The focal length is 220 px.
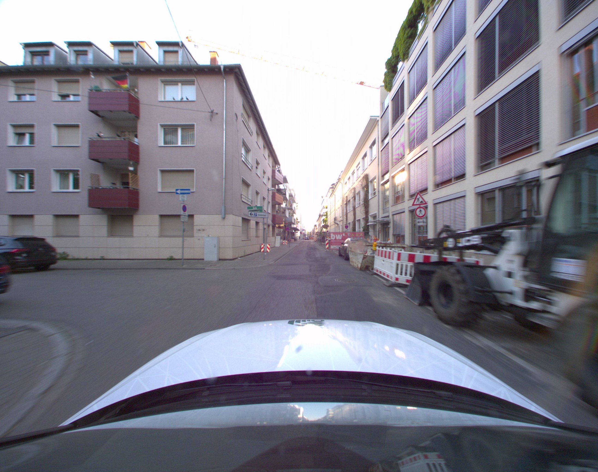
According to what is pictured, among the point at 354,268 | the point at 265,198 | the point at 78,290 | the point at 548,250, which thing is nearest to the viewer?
the point at 548,250

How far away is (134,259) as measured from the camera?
1371 centimetres

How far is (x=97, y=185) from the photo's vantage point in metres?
13.6

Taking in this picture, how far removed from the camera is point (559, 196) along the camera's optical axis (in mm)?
2460

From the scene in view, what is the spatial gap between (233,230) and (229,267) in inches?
113

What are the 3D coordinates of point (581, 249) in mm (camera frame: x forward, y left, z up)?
(2454, -3050, -159)

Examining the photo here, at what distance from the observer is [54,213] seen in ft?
45.1

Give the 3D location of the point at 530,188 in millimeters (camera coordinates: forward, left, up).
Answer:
(2744, -2790, 560)

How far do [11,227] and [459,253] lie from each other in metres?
23.5

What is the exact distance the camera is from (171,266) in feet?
38.4

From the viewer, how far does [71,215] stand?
14.0m

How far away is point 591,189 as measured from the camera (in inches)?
88.4

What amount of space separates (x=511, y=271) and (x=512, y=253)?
275 millimetres

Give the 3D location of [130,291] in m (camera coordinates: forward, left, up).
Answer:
(6.28, 4.85, -1.58)

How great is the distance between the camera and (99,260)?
13740mm

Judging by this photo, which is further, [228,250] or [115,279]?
[228,250]

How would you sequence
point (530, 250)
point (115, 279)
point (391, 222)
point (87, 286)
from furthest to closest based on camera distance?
point (391, 222) > point (115, 279) > point (87, 286) > point (530, 250)

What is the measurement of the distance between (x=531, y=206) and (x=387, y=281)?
464 centimetres

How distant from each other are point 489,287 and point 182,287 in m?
7.32

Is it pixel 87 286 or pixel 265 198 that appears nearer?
pixel 87 286

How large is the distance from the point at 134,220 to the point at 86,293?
8927 mm

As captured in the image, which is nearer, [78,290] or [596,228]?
[596,228]

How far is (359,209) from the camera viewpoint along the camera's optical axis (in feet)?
103
